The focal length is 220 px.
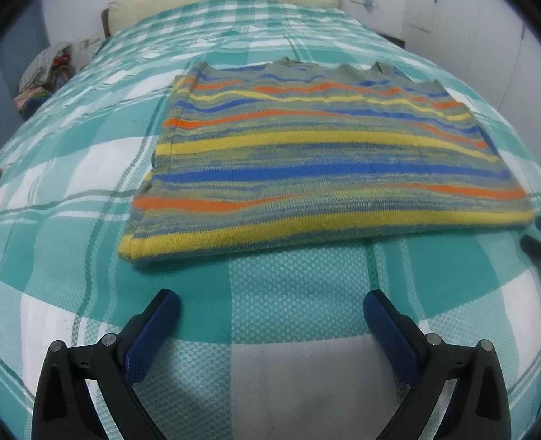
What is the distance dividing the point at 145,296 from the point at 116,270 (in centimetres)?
2.4

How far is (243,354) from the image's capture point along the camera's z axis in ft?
0.266

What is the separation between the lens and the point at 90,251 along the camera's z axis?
0.101m

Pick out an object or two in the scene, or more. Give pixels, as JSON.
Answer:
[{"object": "bed", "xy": [291, 278]}]

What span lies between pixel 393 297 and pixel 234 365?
8.2 cm

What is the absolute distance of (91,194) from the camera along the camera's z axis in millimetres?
127

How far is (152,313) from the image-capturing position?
0.239 feet

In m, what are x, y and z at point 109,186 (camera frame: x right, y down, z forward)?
(-0.120, -0.026, 0.131)

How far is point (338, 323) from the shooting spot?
0.088 metres

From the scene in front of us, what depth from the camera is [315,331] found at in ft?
0.283

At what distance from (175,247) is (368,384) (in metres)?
0.109

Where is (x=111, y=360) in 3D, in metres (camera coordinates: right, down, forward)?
(-0.050, 0.043, 0.045)

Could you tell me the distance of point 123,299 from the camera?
9.1 centimetres

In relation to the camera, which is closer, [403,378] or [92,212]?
[403,378]

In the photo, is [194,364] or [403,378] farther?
[194,364]

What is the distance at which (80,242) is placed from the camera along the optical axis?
0.103 meters

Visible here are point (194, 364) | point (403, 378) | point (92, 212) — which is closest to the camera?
point (403, 378)

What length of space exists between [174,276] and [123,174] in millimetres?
99
